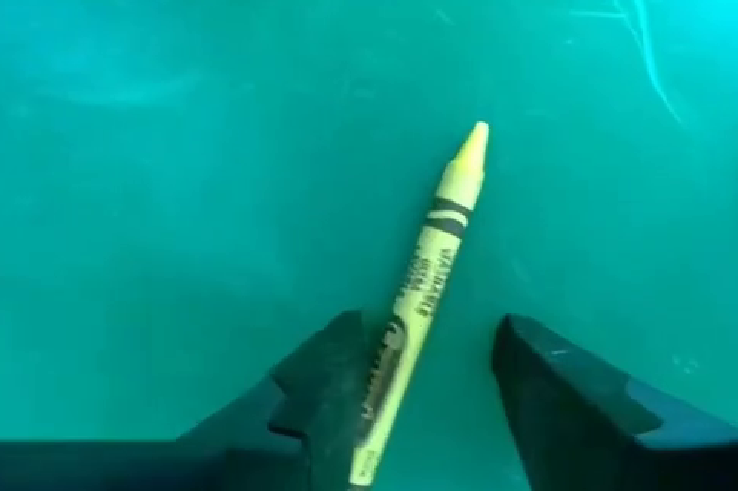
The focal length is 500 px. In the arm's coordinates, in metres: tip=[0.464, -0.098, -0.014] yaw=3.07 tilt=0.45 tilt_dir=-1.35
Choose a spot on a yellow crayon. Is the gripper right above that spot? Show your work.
Yellow crayon: at (428, 273)
Where the gripper would land: (441, 339)
Offset right in the image ≈ -0.001 m
Offset up in the image ≈ 0.014 m
Image right, in the arm's axes = (cos(yaw), sin(yaw)) = (cos(3.07), sin(3.07)) = (-0.997, 0.072)
Image up, in the arm's axes = (-sin(yaw), cos(yaw)) = (-0.072, -0.997)
Move = offset right × image right + offset up × image up = -0.001 × (-0.997, 0.072) + 0.014 × (-0.072, -0.997) = (0.000, -0.014) m
New position = tip + move = (0.464, -0.098) + (0.000, -0.014) = (0.464, -0.112) m
Length of the move = √(0.000² + (-0.014)²) = 0.014 m
Lined up (within 0.02 m)? 0.014 < 0.02, so yes
